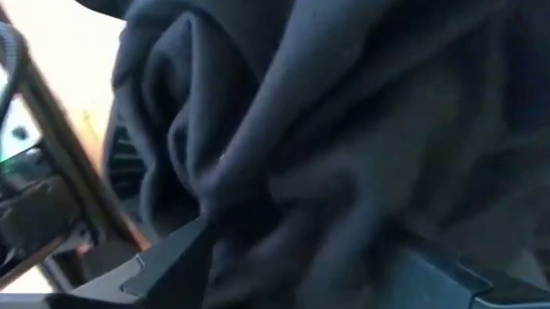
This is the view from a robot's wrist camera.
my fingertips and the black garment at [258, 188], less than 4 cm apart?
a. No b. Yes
b.
